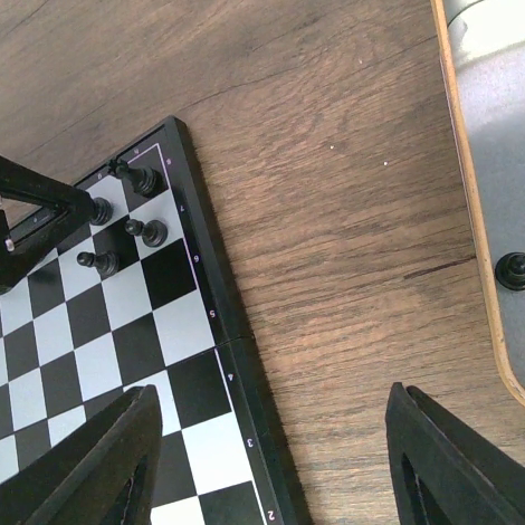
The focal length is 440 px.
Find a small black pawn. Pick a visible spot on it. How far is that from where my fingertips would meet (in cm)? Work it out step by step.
Where the fingertips would meet: pixel (273, 414), depth ≈ 9.5 cm
Small black pawn: pixel (105, 263), depth ≈ 25.4 cm
Ahead = object depth - fingertip depth = 25.4 - 9.5 = 15.9 cm
Right of the fingertips ≈ -9.5 cm
Down from the fingertips ≈ -3.1 cm
Distance = √(ahead² + right² + down²) = √(15.9² + (-9.5)² + (-3.1)²) = 18.8 cm
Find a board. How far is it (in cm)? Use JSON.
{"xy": [16, 371], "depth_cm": 28.3}
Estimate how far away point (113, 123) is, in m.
0.31
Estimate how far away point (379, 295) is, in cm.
20.5
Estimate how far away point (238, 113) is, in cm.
26.0
